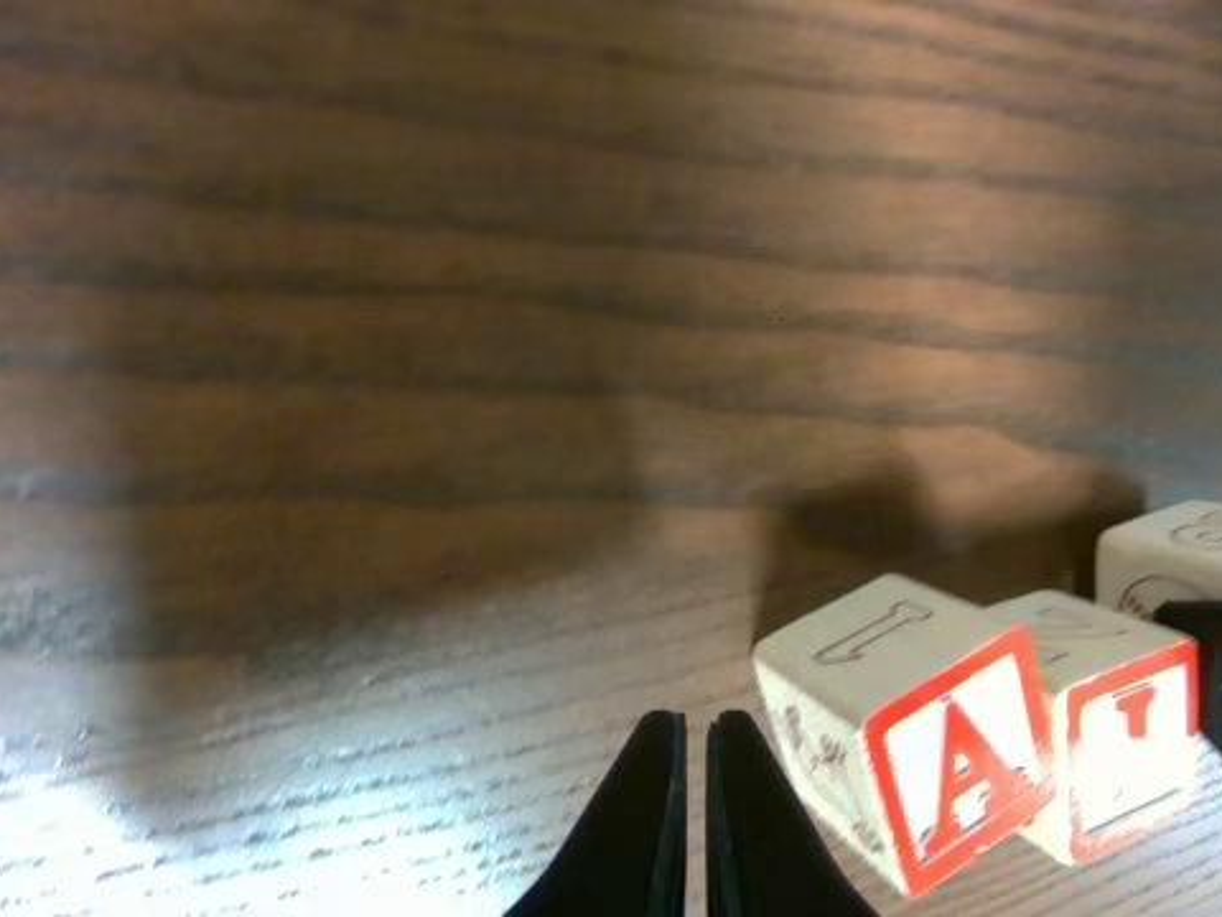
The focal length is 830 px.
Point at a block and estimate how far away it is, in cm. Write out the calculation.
Position in the image: (897, 673)
Edge pixels: (852, 595), (983, 848)
Span in the image = √((983 - 852)² + (848 - 595)²) = 285 px
Real span ≈ 4.0 cm
Distance from the camera = focal length × real span / span in the image = 830 × 4.0 / 285 = 11.6 cm
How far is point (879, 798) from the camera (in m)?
0.108
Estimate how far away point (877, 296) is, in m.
0.134
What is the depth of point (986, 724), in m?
0.114
